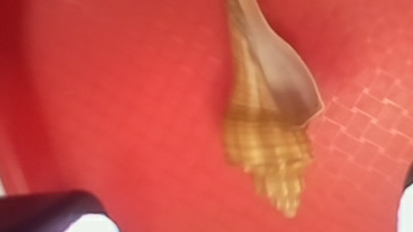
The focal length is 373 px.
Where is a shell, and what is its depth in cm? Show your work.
Location: (266, 98)
Endpoints: (231, 88), (317, 88)
Apparent size = 317 - 231 = 86 px
Real size ~ 2.6 cm
Distance = focal length * real size / apparent size = 373 * 2.6 / 86 = 11.3 cm
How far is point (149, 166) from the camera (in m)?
0.138
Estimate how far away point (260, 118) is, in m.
0.106
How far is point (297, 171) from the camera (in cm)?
10.6
